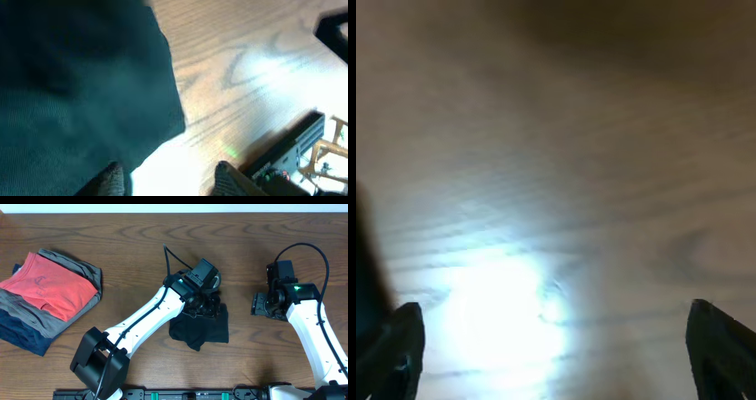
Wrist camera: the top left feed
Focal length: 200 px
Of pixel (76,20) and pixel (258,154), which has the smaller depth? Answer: pixel (76,20)
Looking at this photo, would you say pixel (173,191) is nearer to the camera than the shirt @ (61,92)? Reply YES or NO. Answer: NO
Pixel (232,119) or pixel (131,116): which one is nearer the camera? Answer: pixel (131,116)
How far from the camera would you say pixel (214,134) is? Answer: roughly 11.6 inches
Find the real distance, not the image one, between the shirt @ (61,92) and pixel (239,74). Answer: roughly 8.9 inches
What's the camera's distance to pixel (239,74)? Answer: roughly 11.4 inches
